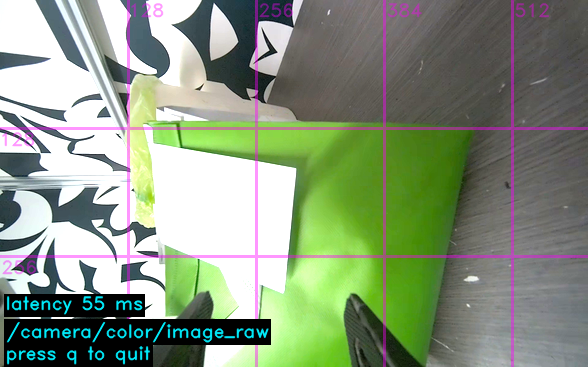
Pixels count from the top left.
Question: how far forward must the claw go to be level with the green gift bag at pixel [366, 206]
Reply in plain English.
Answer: Around 5.7 centimetres to go.

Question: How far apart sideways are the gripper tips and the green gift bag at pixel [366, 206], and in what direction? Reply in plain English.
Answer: It comes to 5.6 centimetres to the right.

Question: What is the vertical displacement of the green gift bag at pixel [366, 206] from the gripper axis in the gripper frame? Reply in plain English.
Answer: Around 1.3 centimetres up, I think.

